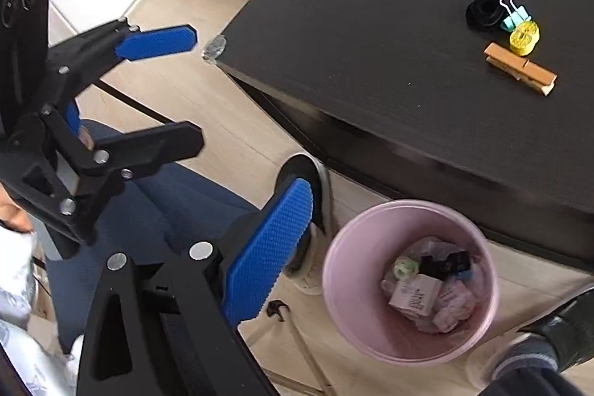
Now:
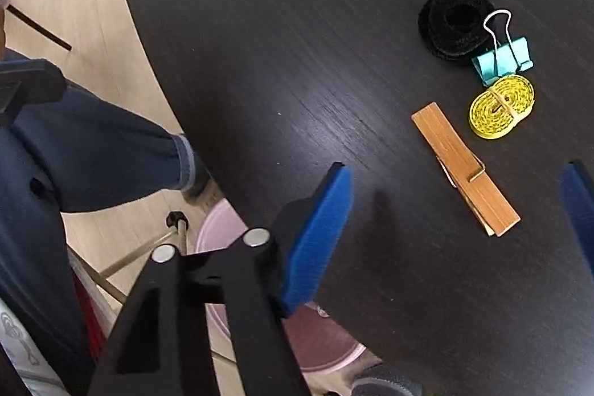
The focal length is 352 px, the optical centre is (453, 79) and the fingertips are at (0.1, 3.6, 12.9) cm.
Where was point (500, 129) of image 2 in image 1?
[528, 42]
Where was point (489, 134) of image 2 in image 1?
[523, 49]
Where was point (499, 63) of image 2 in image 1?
[514, 21]
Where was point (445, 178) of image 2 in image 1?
[510, 77]
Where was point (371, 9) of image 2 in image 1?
[437, 22]
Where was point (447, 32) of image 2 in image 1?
[484, 15]
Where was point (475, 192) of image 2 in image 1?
[529, 72]
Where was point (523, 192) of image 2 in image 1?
[552, 66]
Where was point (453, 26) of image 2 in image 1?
[485, 12]
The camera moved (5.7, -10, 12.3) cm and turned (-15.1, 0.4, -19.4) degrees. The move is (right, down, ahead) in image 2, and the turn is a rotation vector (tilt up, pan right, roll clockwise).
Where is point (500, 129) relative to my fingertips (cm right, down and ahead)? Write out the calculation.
In image 1: (528, 42)
Lens distortion: small
With the camera's turn undone = (528, 42) rotated by (15.1, -0.4, 19.4) degrees = (554, -26)
Disparity in y = -26 − 129 = -155 px
Pixels from centre = -26 − 79 = -105 px
Depth = (focal length × move down − pixels from centre × move ahead) ÷ disparity = (352 × (-10) − (-105) × 12.3) ÷ (-155) = (-3520 − (-1291.5)) ÷ (-155) = -2228.5 ÷ (-155) = 14.4 cm
Right of the camera = (x − centre x) × depth ÷ focal length = (500 − 453) × 14.4 ÷ 352 = 1.9 cm
Down from the camera = (y − centre y) × depth ÷ focal length = (129 − 79) × 14.4 ÷ 352 = 2.0 cm
Offset = (right, down, depth) − fingertips = (1.9, 2.0, 14.4) − (0.1, 3.6, 12.9) = (1.8, -1.6, 1.5) cm
Between the fingers? no
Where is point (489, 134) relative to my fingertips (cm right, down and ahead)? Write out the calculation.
In image 1: (523, 49)
Lens distortion: small
With the camera's turn undone = (523, 49) rotated by (15.1, -0.4, 19.4) degrees = (546, -20)
Disparity in y = -20 − 134 = -154 px
Pixels from centre = -20 − 79 = -99 px
Depth = (focal length × move down − pixels from centre × move ahead) ÷ disparity = (352 × (-10) − (-99) × 12.3) ÷ (-154) = (-3520 − (-1217.7)) ÷ (-154) = -2302.3 ÷ (-154) = 15.0 cm
Right of the camera = (x − centre x) × depth ÷ focal length = (489 − 453) × 15.0 ÷ 352 = 1.5 cm
Down from the camera = (y − centre y) × depth ÷ focal length = (134 − 79) × 15.0 ÷ 352 = 2.3 cm
Offset = (right, down, depth) − fingertips = (1.5, 2.3, 15.0) − (0.1, 3.6, 12.9) = (1.4, -1.3, 2.1) cm
Between the fingers? no
